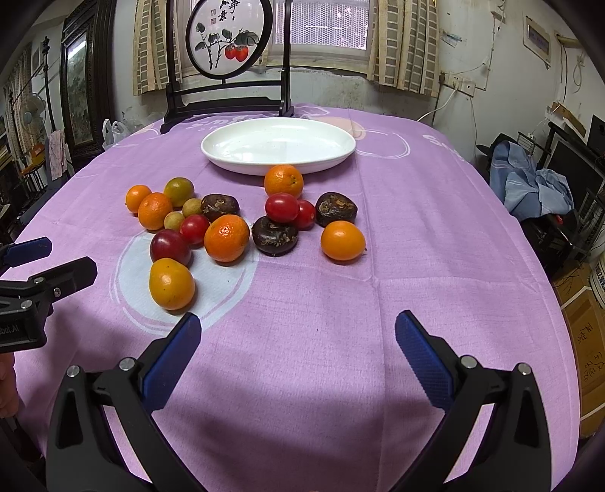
Length of the straight line joining the red tomato near (280, 207) and the white plate near (250, 145) (inches)? A rough figure will do. Answer in a sentence.

In the real scene, the red tomato near (280, 207) and the white plate near (250, 145) are separated by 10 inches, point to point.

0.6 inches wide hole, the red tomato near (280, 207) pass or not
(Y/N)

N

Identify the one closer to the camera: the white plate or the plastic bag. Answer in a sentence.

When the white plate and the plastic bag are compared by distance to the camera, the closer is the white plate.

